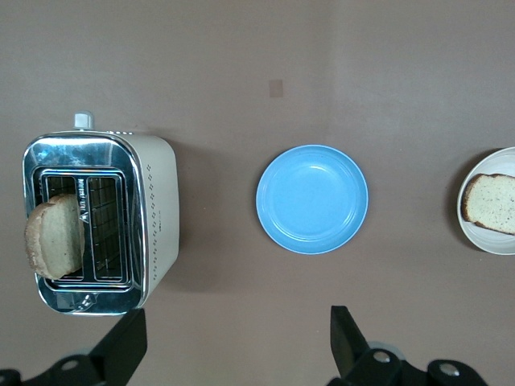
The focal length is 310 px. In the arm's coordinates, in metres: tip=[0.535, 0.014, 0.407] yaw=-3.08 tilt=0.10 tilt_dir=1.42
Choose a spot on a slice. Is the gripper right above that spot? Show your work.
Slice: at (54, 229)
Going straight down, the gripper lands at: (258, 190)
Offset right in the picture ≈ -0.249 m
Offset up in the picture ≈ -0.015 m
Picture right, in the arm's axes = (cos(yaw), sin(yaw)) = (cos(-3.08), sin(-3.08)) = (-0.998, -0.062)
Picture up, in the arm's axes = (-sin(yaw), cos(yaw)) = (0.062, -0.998)
Move = offset right * picture right + offset up * picture up = -0.249 * (-0.998, -0.062) + (-0.015) * (0.062, -0.998) = (0.248, 0.030) m
Goal = tip + move = (0.535, 0.014) + (0.248, 0.030) = (0.783, 0.044) m
Distance to move = sqrt(0.248^2 + 0.030^2) = 0.250 m
Lined up (within 0.02 m)? 0.250 >= 0.02, so no
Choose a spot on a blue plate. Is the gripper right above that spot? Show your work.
Blue plate: at (311, 197)
Going straight down, the gripper lands at: (258, 190)
Offset right in the picture ≈ 0.096 m
Offset up in the picture ≈ -0.019 m
Picture right, in the arm's axes = (cos(yaw), sin(yaw)) = (cos(-3.08), sin(-3.08)) = (-0.998, -0.062)
Picture up, in the arm's axes = (-sin(yaw), cos(yaw)) = (0.062, -0.998)
Move = offset right * picture right + offset up * picture up = 0.096 * (-0.998, -0.062) + (-0.019) * (0.062, -0.998) = (-0.097, 0.013) m
Goal = tip + move = (0.535, 0.014) + (-0.097, 0.013) = (0.438, 0.027) m
Distance to move = sqrt((-0.097)^2 + 0.013^2) = 0.098 m
Lined up (within 0.02 m)? 0.098 >= 0.02, so no
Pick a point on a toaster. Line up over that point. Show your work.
Toaster: at (121, 173)
Going straight down, the gripper lands at: (258, 190)
Offset right in the picture ≈ -0.166 m
Offset up in the picture ≈ 0.051 m
Picture right, in the arm's axes = (cos(yaw), sin(yaw)) = (cos(-3.08), sin(-3.08)) = (-0.998, -0.062)
Picture up, in the arm's axes = (-sin(yaw), cos(yaw)) = (0.062, -0.998)
Move = offset right * picture right + offset up * picture up = -0.166 * (-0.998, -0.062) + 0.051 * (0.062, -0.998) = (0.169, -0.041) m
Goal = tip + move = (0.535, 0.014) + (0.169, -0.041) = (0.704, -0.027) m
Distance to move = sqrt(0.169^2 + (-0.041)^2) = 0.174 m
Lined up to begin with (within 0.02 m)? 0.174 >= 0.02, so no
